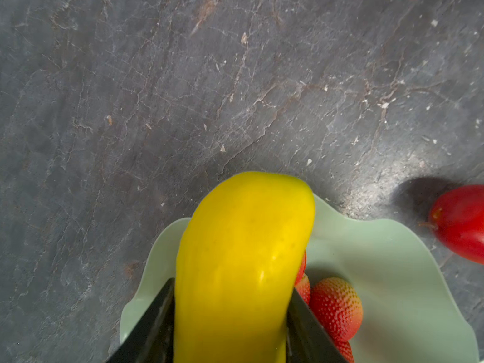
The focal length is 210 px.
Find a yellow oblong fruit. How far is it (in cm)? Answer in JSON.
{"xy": [245, 240], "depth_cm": 6.7}
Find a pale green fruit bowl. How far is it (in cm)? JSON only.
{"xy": [415, 330], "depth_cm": 14.3}
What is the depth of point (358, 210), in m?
0.181
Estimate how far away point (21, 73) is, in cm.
20.7
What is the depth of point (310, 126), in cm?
17.9
